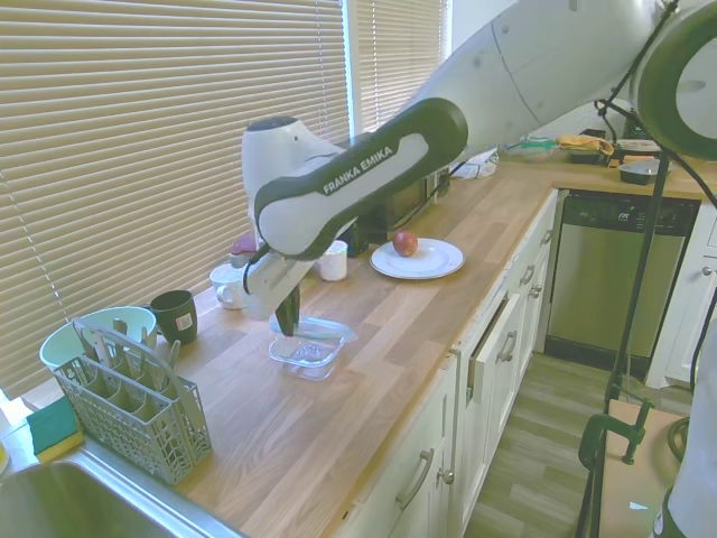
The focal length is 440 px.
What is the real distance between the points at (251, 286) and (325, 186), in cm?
21.3
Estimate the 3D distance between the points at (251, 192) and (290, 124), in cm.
10.4
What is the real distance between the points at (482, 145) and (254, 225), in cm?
33.3
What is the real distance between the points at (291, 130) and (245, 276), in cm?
19.6
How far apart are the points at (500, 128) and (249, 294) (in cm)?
38.0
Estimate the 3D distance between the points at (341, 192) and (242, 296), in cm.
24.7
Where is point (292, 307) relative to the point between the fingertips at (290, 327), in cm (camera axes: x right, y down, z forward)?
0.9, -3.8, -3.6
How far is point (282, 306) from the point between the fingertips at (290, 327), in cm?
6.2
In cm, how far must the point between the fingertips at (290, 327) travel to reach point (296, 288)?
8.1
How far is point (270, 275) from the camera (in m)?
0.61
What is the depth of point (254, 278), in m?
0.59
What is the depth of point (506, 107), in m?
0.39
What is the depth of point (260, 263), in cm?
60.5
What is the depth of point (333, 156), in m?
0.54
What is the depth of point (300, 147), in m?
0.55
